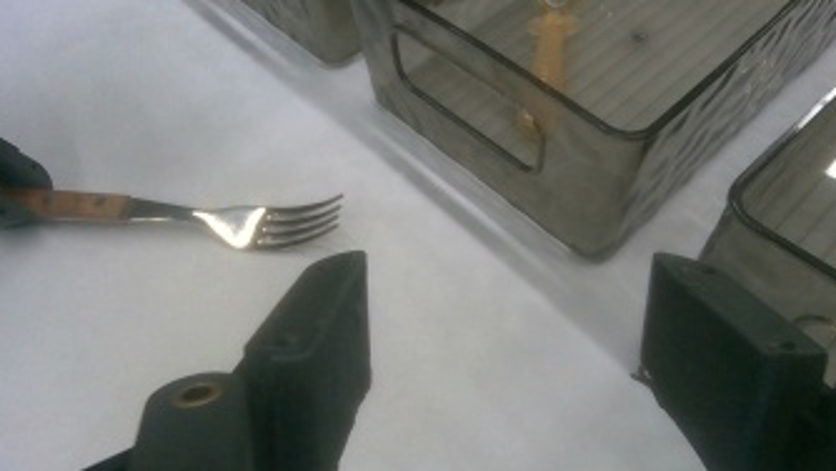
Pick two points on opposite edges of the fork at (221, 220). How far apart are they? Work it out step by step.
True span ≈ 13.6 cm
Opposite edges: (38, 216), (335, 224)
Span in pixels = √((335 - 38)² + (224 - 216)²) = 297 px
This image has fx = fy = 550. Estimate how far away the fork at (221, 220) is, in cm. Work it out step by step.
Distance from the camera = focal length × true span / span in pixels = 550 × 13.6 / 297 = 25.2 cm
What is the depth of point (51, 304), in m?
0.233
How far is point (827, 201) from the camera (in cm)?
23.2
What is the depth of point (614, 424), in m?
0.192
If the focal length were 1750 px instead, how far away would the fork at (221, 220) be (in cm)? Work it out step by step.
Distance from the camera = focal length × true span / span in pixels = 1750 × 13.6 / 297 = 80.1 cm
